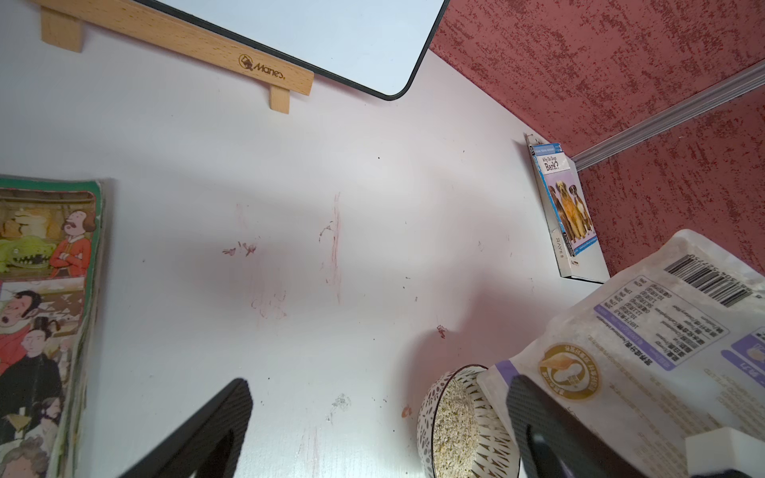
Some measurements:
Q: fingertips—the wooden stand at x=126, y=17 distance, in inches? Round it.
A: 11
Q: If I want the jaws centered on the whiteboard at x=362, y=44 vertically in the wrist view, how far up or down do I go, in inches? Round it. Use signs: + is up.
A: +5
Q: Looking at this photo, what's the depth of the whiteboard at x=362, y=44, in inches? Round it.
A: 10
Q: If you want to line up with the whiteboard at x=362, y=44, is it a left or a right move?
A: left
